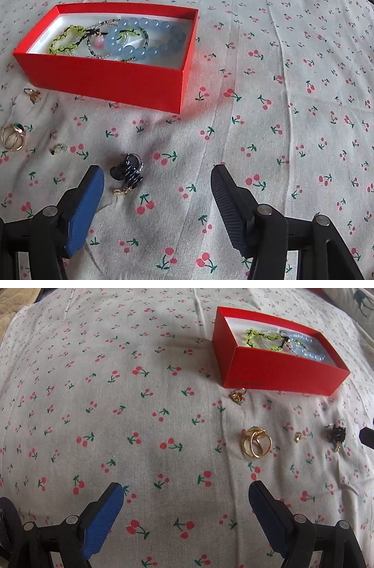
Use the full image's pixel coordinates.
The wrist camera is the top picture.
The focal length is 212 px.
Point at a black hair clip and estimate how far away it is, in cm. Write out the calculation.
Position in the image: (128, 173)
Endpoints: (117, 165), (137, 186)
Apparent size = sqrt((137 - 117)^2 + (186 - 165)^2) = 29 px
True size: about 2.4 cm
Depth = focal length * true size / apparent size = 212 * 2.4 / 29 = 17.5 cm
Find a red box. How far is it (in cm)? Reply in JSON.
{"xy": [103, 80], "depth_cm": 18.1}
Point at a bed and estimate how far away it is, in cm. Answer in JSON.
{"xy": [284, 27], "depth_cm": 25.8}
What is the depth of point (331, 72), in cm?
21.1
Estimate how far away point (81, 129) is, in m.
0.191
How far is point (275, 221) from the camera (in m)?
0.065
